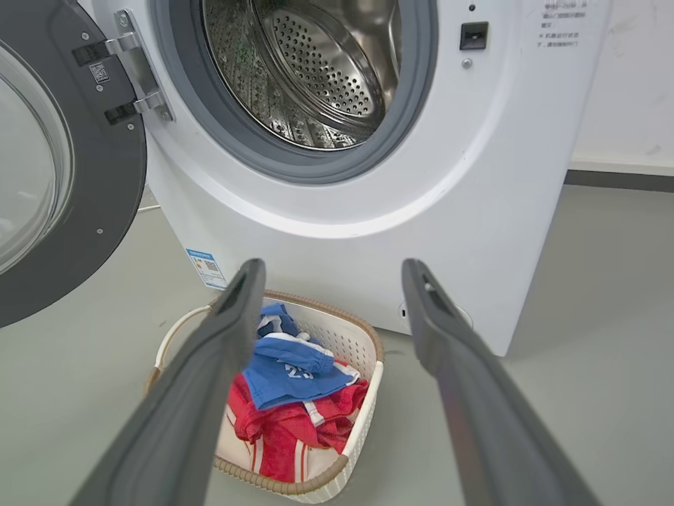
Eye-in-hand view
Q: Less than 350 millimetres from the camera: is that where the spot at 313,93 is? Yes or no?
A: No
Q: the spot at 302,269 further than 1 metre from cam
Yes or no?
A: No
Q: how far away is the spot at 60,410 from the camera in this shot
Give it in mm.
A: Around 615 millimetres.
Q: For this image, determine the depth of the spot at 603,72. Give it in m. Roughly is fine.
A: It's 0.72 metres away.
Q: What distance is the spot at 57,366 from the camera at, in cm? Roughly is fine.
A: The spot at 57,366 sits about 69 centimetres away.
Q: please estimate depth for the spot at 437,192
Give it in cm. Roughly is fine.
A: About 40 centimetres from the camera.
